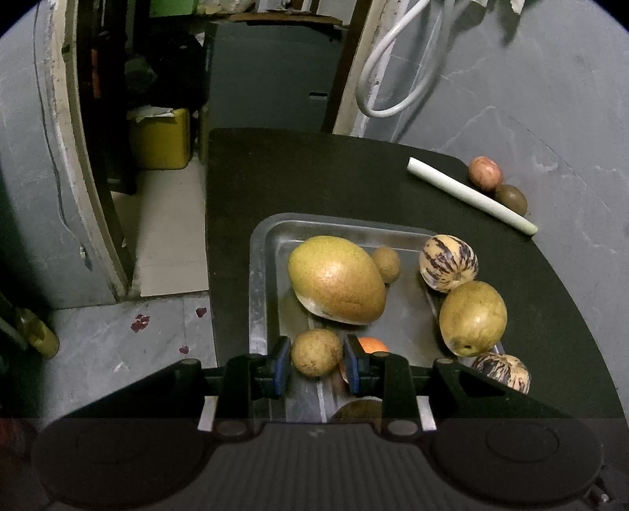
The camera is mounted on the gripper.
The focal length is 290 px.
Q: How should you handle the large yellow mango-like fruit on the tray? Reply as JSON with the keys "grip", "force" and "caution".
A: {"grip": "close the jaws around its narrower sides", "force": "gentle", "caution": "avoid bruising the skin or knocking the neighbouring items"}
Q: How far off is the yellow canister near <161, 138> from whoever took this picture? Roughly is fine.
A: 50 in.
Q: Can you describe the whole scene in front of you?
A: You are facing a dark table with a rounded edge, holding a metal tray of assorted fruit and round produce, with a white stick-like object and two more round items lying beyond the tray. Grey marbled walls surround the table, and an open doorway on the left leads to a cluttered room with a pale floor. Your black gripper reaches in from the bottom of the view.
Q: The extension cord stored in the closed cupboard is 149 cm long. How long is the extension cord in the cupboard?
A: 149 cm
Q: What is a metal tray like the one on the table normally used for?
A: It is normally used for holding, carrying or baking food.
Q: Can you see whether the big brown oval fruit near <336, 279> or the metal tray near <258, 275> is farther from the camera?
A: The metal tray.
